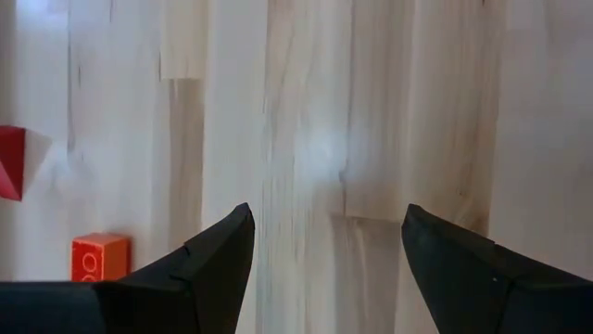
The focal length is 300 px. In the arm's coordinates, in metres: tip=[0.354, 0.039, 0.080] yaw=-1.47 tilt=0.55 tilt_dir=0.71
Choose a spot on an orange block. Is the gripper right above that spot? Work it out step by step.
Orange block: at (100, 257)
Where the gripper would land: (357, 212)
Error right in the image: about -0.175 m
Error up in the image: about -0.032 m
Image right, in the arm's axes = (cos(yaw), sin(yaw)) = (cos(-1.47), sin(-1.47)) = (0.101, -0.995)
Image up, in the arm's axes = (-sin(yaw), cos(yaw)) = (0.995, 0.101)
Move = error right * image right + error up * image up = -0.175 * (0.101, -0.995) + (-0.032) * (0.995, 0.101) = (-0.050, 0.171) m
Goal = tip + move = (0.354, 0.039) + (-0.050, 0.171) = (0.304, 0.210) m
Distance to move = sqrt((-0.050)^2 + 0.171^2) = 0.178 m
Lined up (within 0.02 m)? 0.178 >= 0.02, so no
